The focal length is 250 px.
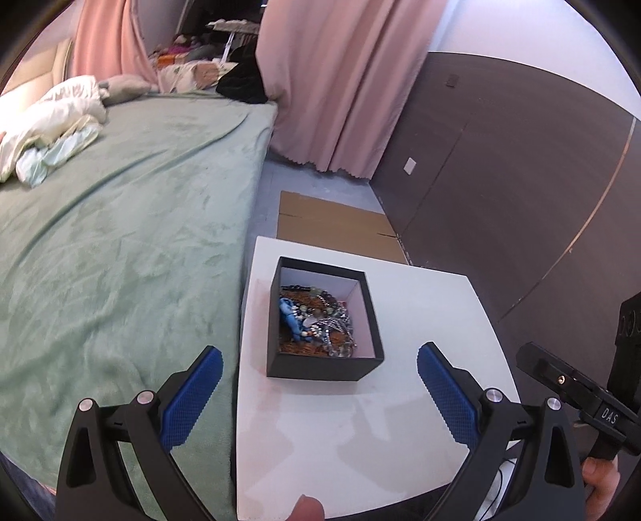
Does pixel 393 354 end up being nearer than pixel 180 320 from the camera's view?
No

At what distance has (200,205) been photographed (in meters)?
0.39

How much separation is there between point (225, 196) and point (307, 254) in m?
0.20

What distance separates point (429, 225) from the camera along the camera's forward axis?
3.704 ft

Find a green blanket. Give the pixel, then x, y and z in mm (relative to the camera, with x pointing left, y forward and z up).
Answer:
[119, 240], at (296, 272, 50)

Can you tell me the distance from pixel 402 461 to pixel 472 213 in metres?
0.97

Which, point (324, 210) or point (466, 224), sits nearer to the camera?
point (466, 224)

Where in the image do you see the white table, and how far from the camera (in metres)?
(421, 313), 0.368 metres

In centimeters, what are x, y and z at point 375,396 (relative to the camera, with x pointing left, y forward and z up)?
(-6.4, 25.2, -14.0)

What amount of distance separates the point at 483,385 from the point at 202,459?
39.3 cm

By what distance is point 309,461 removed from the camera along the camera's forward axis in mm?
182

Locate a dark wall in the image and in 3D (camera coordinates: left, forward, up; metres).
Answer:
[521, 180], at (-0.717, 0.613, 0.334)

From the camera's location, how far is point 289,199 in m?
1.34

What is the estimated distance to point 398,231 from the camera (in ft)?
4.57

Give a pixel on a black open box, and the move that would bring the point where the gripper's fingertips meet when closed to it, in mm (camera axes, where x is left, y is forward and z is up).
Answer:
(320, 367), offset (0, 86, -52)

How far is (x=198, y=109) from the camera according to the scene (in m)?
0.82

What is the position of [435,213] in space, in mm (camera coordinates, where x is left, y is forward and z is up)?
(-561, 1086, 296)

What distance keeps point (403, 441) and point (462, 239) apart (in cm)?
91.6

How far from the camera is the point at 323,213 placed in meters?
1.34

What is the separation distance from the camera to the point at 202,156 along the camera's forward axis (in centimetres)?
51.2
